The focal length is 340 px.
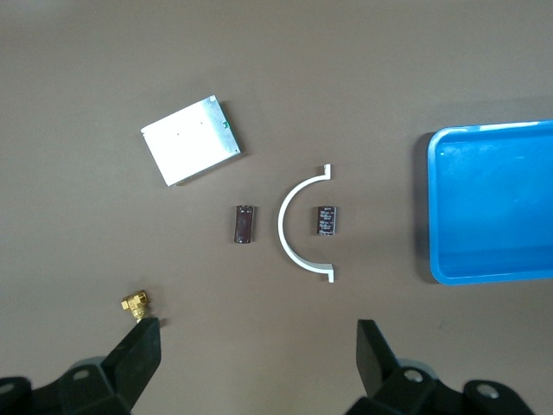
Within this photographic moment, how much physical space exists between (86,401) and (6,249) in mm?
655

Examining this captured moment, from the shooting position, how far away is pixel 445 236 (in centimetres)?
58.5

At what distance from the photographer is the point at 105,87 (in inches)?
21.87

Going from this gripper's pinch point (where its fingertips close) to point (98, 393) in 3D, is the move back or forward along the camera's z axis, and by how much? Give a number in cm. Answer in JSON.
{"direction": "back", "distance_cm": 7.0}

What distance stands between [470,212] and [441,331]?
0.22 metres

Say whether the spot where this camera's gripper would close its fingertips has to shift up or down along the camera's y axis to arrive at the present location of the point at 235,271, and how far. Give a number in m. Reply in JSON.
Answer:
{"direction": "down", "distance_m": 0.045}

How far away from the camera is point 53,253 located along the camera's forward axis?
0.58 m

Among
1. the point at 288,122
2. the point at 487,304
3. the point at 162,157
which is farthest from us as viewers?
the point at 487,304

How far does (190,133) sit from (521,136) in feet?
1.81

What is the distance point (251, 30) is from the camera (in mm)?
547

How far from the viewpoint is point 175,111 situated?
0.56m

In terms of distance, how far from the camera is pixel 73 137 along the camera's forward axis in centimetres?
56.4

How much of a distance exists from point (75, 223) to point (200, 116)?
0.959 feet

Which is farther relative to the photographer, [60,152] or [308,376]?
[308,376]

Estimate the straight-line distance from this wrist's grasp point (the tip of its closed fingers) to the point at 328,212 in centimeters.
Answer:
40.3

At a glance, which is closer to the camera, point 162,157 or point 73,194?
point 162,157

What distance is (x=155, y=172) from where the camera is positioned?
0.57 meters

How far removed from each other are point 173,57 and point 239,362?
21.45 inches

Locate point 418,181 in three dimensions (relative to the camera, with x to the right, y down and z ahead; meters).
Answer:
(0.240, -0.050, 0.576)

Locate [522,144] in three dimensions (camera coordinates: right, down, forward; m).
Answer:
(0.416, -0.114, 0.568)

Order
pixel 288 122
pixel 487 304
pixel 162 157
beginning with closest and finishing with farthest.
pixel 162 157
pixel 288 122
pixel 487 304

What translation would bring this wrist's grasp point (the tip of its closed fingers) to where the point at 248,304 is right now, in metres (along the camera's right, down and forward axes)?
(-0.045, 0.105, 0.434)

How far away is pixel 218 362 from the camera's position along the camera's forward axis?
610 mm

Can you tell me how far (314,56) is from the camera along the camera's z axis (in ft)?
1.81

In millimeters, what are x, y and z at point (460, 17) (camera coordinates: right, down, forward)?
(298, -318, 547)

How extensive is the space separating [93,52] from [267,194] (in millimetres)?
371
